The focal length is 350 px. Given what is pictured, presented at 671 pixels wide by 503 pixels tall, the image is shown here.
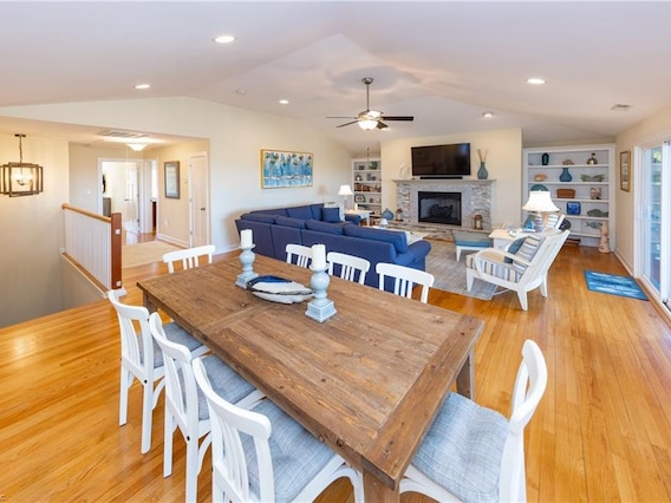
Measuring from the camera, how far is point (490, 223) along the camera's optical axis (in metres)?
7.51

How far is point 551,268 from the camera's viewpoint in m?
5.56

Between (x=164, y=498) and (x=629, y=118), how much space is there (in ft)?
19.5

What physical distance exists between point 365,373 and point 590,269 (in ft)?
18.2

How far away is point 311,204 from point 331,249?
4213 millimetres

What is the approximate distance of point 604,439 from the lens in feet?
6.34

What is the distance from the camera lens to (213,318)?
6.08 feet

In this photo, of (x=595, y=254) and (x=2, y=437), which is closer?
(x=2, y=437)

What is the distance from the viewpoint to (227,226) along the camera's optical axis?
694 cm

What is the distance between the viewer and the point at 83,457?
1.91 meters

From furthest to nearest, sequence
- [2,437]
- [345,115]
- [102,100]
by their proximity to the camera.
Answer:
1. [345,115]
2. [102,100]
3. [2,437]

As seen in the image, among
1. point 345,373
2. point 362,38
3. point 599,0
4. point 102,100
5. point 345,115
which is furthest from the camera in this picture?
point 345,115

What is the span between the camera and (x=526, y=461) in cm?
180

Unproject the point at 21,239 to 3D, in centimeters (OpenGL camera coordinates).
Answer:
(-526, 21, -600)

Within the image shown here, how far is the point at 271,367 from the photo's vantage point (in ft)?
4.54

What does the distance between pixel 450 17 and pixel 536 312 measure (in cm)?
305

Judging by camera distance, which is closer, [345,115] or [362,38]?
[362,38]

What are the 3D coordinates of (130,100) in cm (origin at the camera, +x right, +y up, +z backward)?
(-296, 217, -513)

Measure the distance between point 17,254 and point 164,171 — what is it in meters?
3.09

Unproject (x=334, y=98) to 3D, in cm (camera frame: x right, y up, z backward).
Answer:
(-1, 270, -620)

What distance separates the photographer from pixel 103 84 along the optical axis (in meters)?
3.51

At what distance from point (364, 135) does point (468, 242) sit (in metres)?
4.28

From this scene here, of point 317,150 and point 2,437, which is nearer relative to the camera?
point 2,437
